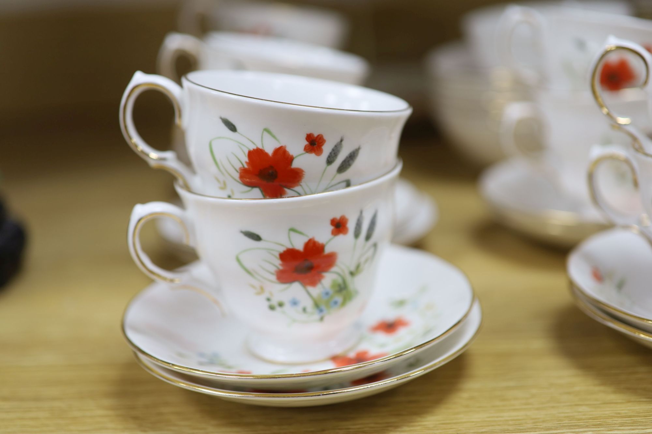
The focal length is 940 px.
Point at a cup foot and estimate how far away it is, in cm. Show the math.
Position in the image: (302, 346)
Edges: (250, 350), (358, 340)
Apparent size = √((358 − 250)² + (350 − 340)²) = 108 px
Actual size ≈ 4.5 cm
Distance from the camera = focal length × actual size / apparent size = 940 × 4.5 / 108 = 39.2 cm
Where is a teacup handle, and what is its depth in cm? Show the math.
Position in the image: (135, 137)
Edges: (137, 71), (185, 187)
Apparent size = √((185 − 137)² + (187 − 71)²) = 126 px
Actual size ≈ 5.0 cm
Distance from the camera = focal length × actual size / apparent size = 940 × 5.0 / 126 = 37.3 cm
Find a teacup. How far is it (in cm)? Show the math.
Position in the image: (270, 133)
Edges: (120, 123), (397, 139)
Apparent size = √((397 − 120)² + (139 − 123)²) = 277 px
Actual size ≈ 10.6 cm
Distance from the camera = focal length × actual size / apparent size = 940 × 10.6 / 277 = 36.0 cm
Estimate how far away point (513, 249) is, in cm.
50.4
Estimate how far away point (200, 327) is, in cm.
40.9
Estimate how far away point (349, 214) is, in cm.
36.3
